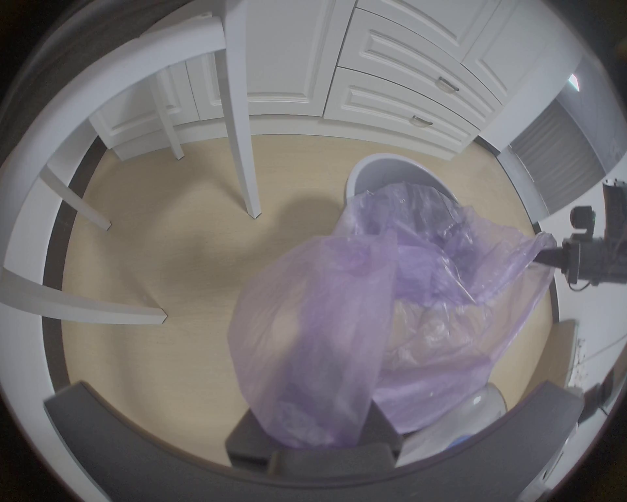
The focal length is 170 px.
Q: Depth to the surface at column 292, row 179, please.
A: 18.5 inches
Q: Could you figure out which of the surface at column 185, row 303 and the surface at column 349, row 98 is farther away?
A: the surface at column 349, row 98
Q: Need depth of the surface at column 229, row 191 from the camera.
A: 16.4 inches
Q: Depth order question: does the surface at column 351, row 182 come after the surface at column 317, row 188 going away from the camera? (yes/no)
A: no
Q: Kindly provide the distance between the surface at column 351, row 182 and the surface at column 185, row 303.
A: 15.7 inches
Q: Less than 8.2 inches between the lens and the surface at column 321, row 105? (yes/no)
A: no
